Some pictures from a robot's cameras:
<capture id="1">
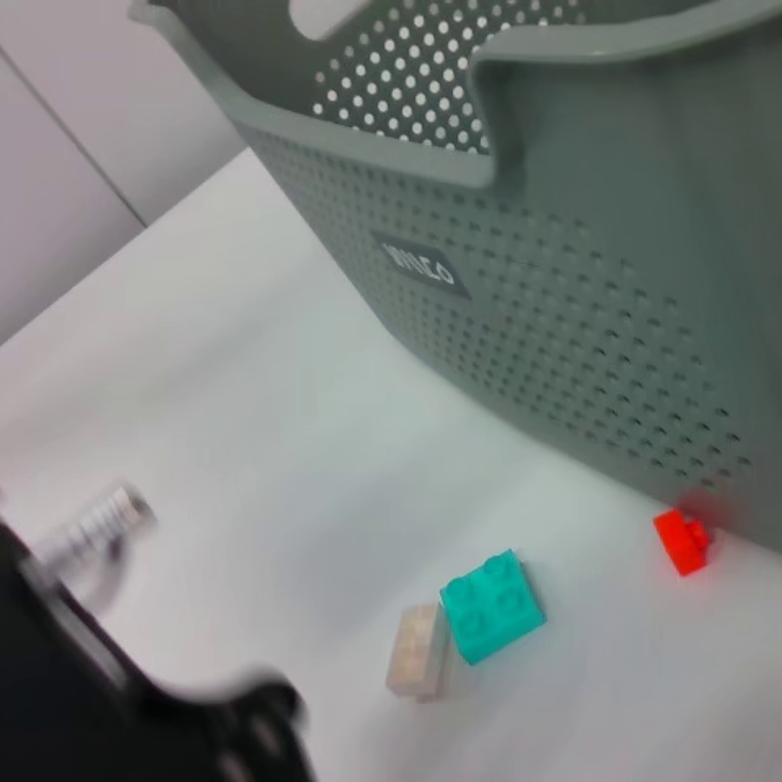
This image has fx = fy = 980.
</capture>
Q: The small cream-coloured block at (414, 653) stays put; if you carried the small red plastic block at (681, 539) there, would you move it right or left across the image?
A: left
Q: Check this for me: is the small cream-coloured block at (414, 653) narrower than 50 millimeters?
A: yes
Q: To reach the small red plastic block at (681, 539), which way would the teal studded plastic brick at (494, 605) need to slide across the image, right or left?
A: right
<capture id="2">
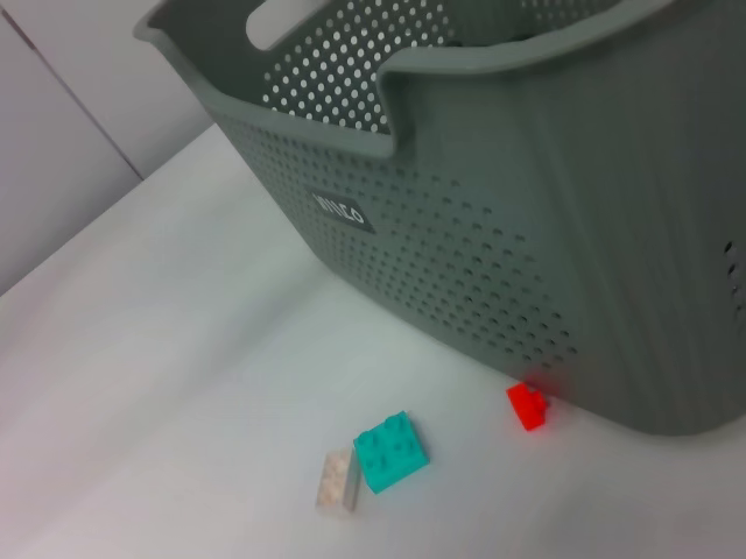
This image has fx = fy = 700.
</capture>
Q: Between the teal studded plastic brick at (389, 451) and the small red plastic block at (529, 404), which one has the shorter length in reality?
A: the small red plastic block
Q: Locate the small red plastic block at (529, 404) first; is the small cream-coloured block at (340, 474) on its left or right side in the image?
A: left
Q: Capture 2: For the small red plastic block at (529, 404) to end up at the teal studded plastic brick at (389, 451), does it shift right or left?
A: left
